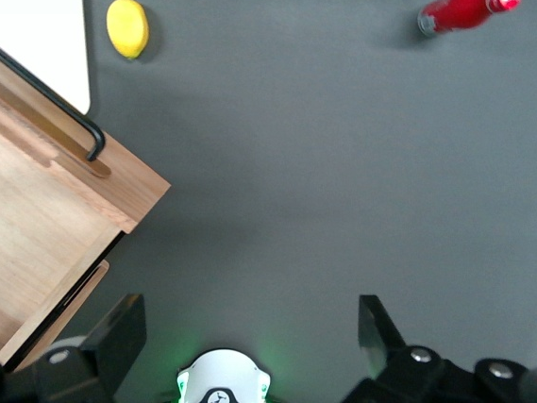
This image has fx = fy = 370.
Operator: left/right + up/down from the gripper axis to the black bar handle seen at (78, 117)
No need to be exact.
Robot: 0.18 m left, 0.08 m up
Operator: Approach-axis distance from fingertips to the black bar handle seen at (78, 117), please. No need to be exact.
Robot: ~0.21 m
